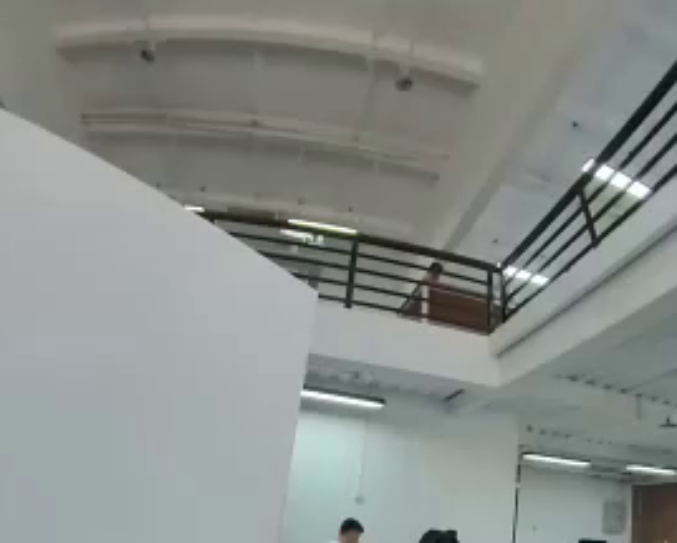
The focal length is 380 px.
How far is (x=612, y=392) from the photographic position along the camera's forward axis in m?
3.149

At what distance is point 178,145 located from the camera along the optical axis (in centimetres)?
579.9

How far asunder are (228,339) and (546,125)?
534.7 centimetres

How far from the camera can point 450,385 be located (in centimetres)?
297.0

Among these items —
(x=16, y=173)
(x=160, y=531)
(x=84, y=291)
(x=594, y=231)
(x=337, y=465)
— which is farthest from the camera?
(x=337, y=465)

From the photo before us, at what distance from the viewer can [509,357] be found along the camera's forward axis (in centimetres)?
293.4

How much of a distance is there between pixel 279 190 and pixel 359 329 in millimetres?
4015

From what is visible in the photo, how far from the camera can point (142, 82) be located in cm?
505.4

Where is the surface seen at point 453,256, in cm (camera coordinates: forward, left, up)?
(364.5, -107.7, 16.6)

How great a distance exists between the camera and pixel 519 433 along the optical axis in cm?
444.3

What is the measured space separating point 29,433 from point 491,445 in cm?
432.4

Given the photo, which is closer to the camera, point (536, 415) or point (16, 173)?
point (16, 173)

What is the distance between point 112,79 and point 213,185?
7.449 ft

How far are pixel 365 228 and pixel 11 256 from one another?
5568mm

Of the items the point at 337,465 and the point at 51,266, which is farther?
the point at 337,465

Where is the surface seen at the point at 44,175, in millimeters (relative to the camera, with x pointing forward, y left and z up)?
(1681, 1457, 585)

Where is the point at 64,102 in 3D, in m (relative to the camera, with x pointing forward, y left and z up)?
(4.955, 3.901, 2.790)

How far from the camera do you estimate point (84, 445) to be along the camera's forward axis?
3.443ft

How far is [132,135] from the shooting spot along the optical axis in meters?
5.636

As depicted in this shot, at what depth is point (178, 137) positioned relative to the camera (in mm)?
5683

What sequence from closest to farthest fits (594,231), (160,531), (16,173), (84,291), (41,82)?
(160,531)
(84,291)
(16,173)
(594,231)
(41,82)

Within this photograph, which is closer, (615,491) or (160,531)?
(160,531)

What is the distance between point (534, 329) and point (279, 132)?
4.219 meters
